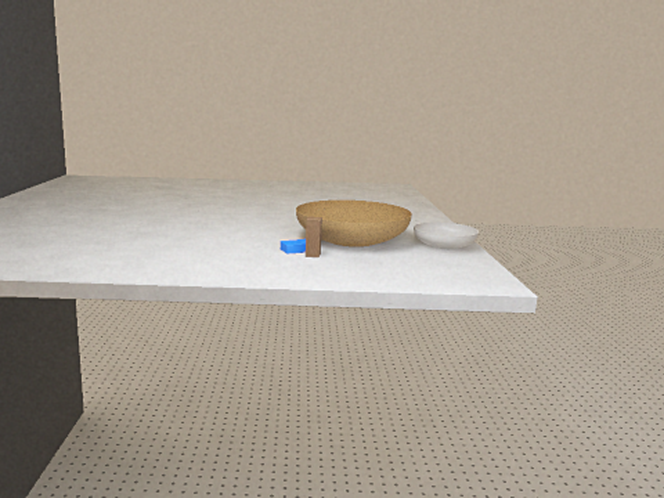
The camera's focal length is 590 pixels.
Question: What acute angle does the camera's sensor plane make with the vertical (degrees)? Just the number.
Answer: 15

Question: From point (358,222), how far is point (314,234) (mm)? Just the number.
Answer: 251

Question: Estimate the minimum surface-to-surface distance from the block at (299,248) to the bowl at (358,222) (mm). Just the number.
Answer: 19

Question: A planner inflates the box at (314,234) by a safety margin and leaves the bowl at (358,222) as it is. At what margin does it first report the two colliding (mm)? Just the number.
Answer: 18

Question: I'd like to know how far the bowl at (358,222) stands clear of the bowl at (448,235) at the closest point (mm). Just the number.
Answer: 12

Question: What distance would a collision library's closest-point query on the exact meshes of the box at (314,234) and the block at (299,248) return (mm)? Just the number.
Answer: 8

